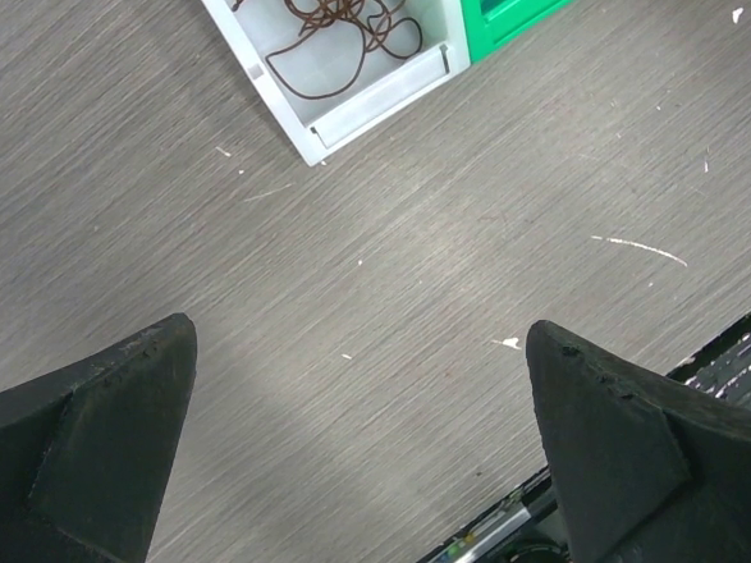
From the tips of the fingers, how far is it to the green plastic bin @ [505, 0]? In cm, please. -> 26.1 centimetres
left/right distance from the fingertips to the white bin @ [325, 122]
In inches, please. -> 0.9 inches left
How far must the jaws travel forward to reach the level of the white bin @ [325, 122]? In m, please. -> 0.192 metres
